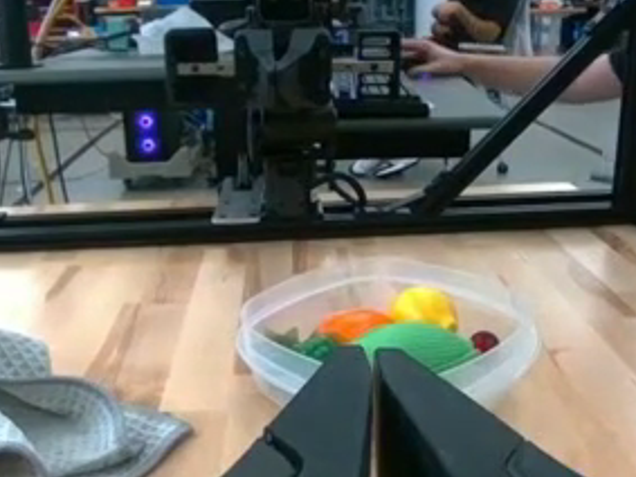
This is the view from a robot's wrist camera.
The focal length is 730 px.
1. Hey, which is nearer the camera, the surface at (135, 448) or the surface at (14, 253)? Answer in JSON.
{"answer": "surface at (135, 448)"}
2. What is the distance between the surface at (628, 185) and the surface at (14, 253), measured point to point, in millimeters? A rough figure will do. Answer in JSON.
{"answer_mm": 671}
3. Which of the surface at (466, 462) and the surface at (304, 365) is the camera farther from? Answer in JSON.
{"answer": "surface at (304, 365)"}
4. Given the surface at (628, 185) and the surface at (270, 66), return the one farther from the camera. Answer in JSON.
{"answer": "surface at (628, 185)"}
